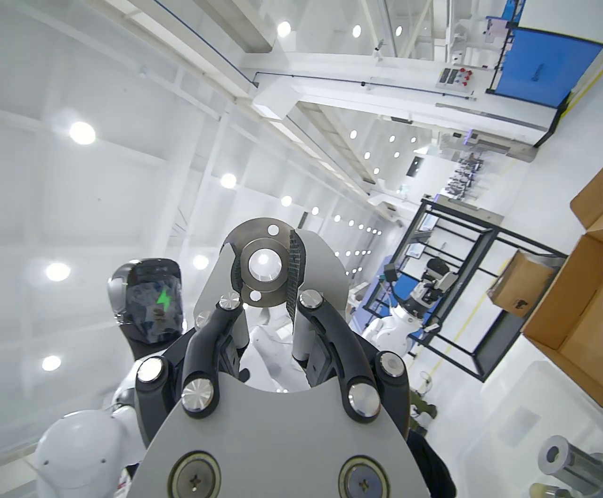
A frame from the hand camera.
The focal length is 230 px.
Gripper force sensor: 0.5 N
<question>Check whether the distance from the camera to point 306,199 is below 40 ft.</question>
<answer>Yes.</answer>
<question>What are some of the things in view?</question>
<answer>There is a gripper with a round metal part between its jaws, open brown boxes, a black frame, other robots and ceiling lights.</answer>
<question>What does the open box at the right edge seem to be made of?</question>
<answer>Brown cardboard</answer>
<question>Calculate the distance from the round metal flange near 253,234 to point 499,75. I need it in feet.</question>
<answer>14 ft.</answer>
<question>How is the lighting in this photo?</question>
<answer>The scene is brightly lit, with many round white lights on the ceiling.</answer>
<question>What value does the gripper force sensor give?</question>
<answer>The gripper force sensor reads 0.5 N.</answer>
